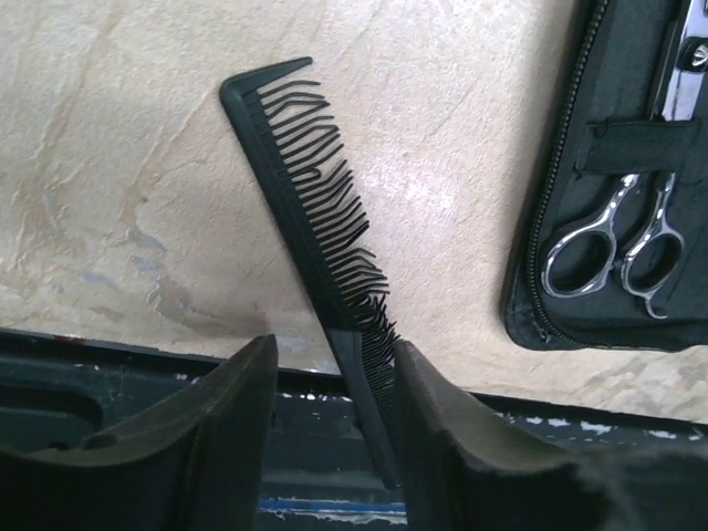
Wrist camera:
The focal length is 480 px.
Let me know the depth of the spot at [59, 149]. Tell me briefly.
The depth of the spot at [59, 149] is 11.5 cm.
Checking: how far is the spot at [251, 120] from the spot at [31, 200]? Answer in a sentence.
The spot at [31, 200] lies at a distance from the spot at [251, 120] of about 5.9 cm.
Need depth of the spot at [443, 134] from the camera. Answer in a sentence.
The z-distance from the camera to the spot at [443, 134] is 13.3 cm.
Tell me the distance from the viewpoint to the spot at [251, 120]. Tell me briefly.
The depth of the spot at [251, 120] is 11.8 cm.
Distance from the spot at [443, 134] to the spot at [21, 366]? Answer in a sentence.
The actual distance between the spot at [21, 366] and the spot at [443, 134] is close to 14.1 cm.
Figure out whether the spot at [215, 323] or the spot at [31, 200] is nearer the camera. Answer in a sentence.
Of the spot at [31, 200] and the spot at [215, 323], the shallower in depth is the spot at [31, 200].
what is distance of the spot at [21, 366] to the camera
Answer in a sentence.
The distance from the camera to the spot at [21, 366] comes out to 14.0 cm.
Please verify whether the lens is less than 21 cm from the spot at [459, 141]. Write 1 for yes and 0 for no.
1
